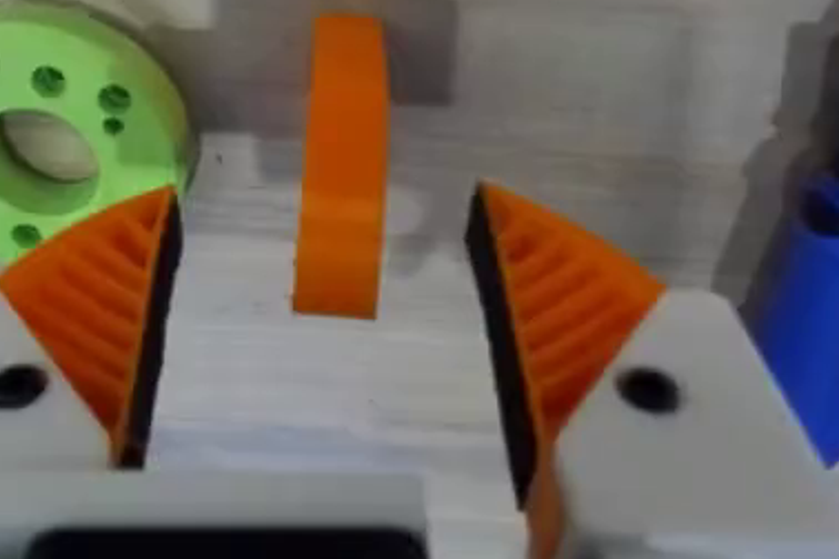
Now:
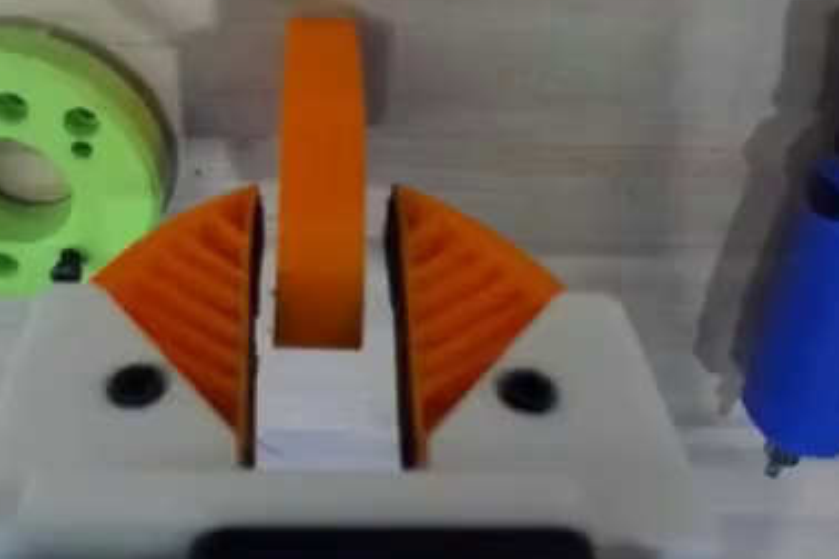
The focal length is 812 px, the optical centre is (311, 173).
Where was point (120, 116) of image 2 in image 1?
[151, 97]
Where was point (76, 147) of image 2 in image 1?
[108, 123]
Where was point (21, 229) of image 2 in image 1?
[47, 203]
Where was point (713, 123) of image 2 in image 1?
[715, 139]
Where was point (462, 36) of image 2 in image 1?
[481, 41]
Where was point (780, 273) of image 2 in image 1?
[773, 289]
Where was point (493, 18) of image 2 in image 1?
[512, 26]
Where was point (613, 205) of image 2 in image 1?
[616, 215]
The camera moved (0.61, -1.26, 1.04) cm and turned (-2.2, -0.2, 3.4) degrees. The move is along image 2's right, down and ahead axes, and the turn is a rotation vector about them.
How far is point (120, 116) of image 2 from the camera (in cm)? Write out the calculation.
Same point in image 1: (151, 97)
Lens distortion: small
Corrected for the turn = (151, 97) rotated by (2.2, 0.2, -3.4) degrees = (148, 75)
Parallax in y = 75 − 116 = -41 px
Pixels from centre = 75 − 173 = -98 px
Depth = (focal length × move down − pixels from centre × move ahead) / parallax = (812 × (-1.26) − (-98) × 1.04) / (-41) = (-1023.12 − (-101.92)) / (-41) = -921.2 / (-41) = 22.5 cm
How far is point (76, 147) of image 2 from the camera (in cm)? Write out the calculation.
Same point in image 1: (108, 123)
Lens distortion: small
Corrected for the turn = (108, 123) rotated by (2.2, 0.2, -3.4) degrees = (107, 104)
Parallax in y = 104 − 147 = -43 px
Pixels from centre = 104 − 173 = -69 px
Depth = (focal length × move down − pixels from centre × move ahead) / parallax = (812 × (-1.26) − (-69) × 1.04) / (-43) = (-1023.12 − (-71.76)) / (-43) = -951.36 / (-43) = 22.1 cm
